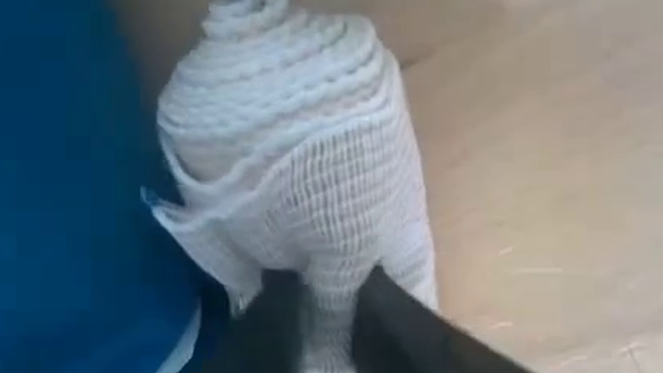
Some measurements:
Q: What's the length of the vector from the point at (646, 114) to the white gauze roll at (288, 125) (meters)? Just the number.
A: 0.071
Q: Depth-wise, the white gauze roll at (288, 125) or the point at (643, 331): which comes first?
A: white gauze roll at (288, 125)
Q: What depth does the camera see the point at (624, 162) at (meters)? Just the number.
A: 0.114
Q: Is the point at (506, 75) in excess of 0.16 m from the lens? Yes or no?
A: no
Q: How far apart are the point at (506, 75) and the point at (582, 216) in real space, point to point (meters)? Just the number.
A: 0.039
